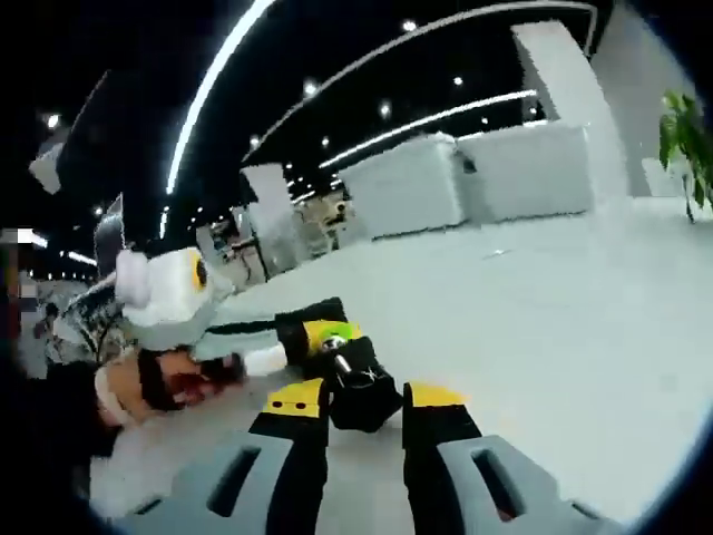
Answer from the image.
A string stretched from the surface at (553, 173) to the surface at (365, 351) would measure 25 inches.
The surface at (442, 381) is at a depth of 5 inches.
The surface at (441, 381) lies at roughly 5 inches from the camera.
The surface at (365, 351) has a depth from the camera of 6 inches.
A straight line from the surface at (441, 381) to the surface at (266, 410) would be 4 inches long.
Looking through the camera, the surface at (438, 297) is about 10 inches away.
